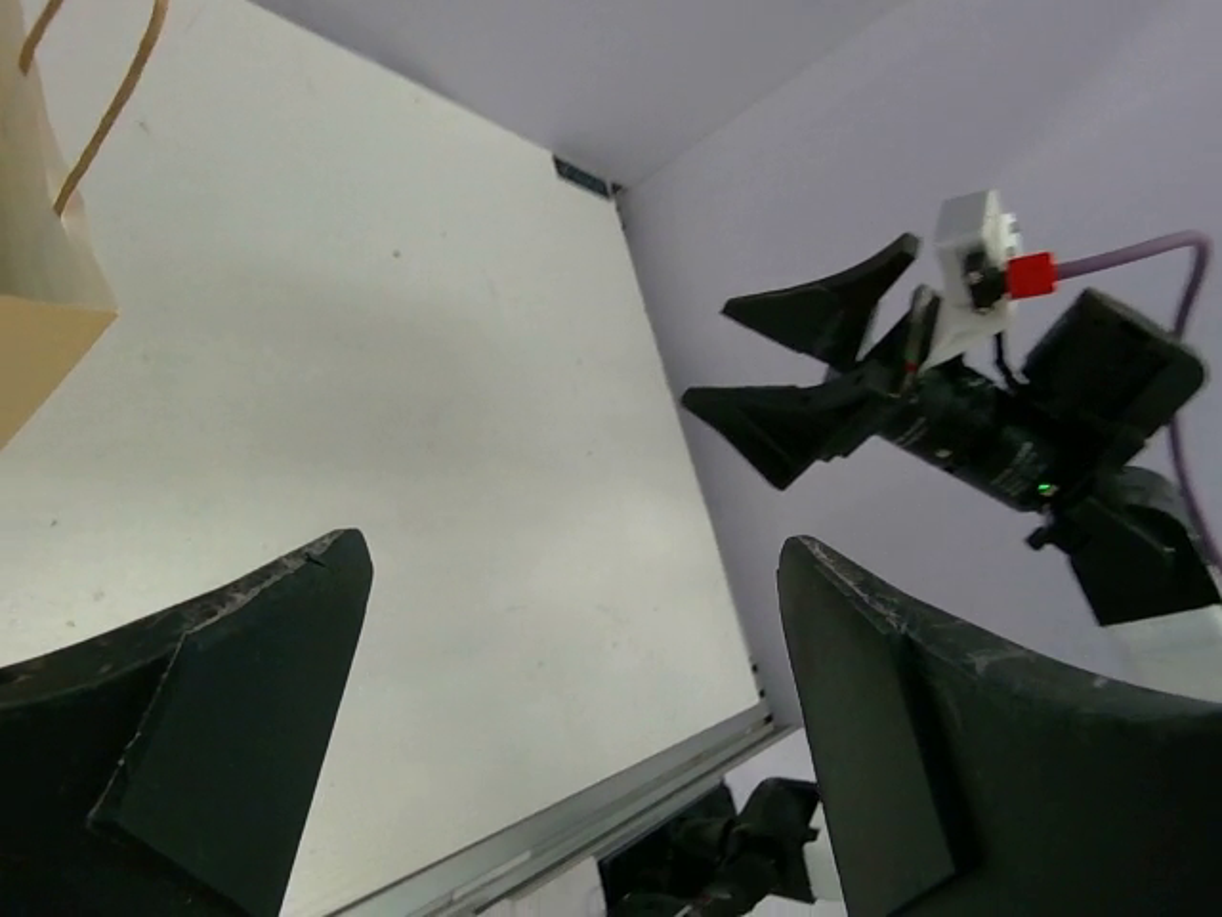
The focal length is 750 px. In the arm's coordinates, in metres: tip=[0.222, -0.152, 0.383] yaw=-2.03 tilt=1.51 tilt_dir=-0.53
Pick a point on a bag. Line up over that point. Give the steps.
Bag: at (58, 300)
Going straight down, the gripper lands at: (5, 787)
Offset right in the picture ≈ -0.085 m, after correcting for the viewing angle (in raw pixels, the point is right of the landing spot)
Offset up in the picture ≈ 0.122 m
Picture right, in the arm's axes = (cos(yaw), sin(yaw)) = (cos(-2.03), sin(-2.03)) = (-0.443, -0.896)
Picture up, in the arm's axes = (-sin(yaw), cos(yaw)) = (0.896, -0.443)
Move = offset right * picture right + offset up * picture up = -0.085 * (-0.443, -0.896) + 0.122 * (0.896, -0.443) = (0.147, 0.022) m
New position = tip + move = (0.222, -0.152) + (0.147, 0.022) = (0.369, -0.130) m
Distance to move = sqrt(0.147^2 + 0.022^2) = 0.149 m
Lined up before the move (within 0.02 m)? 0.149 >= 0.02, so no
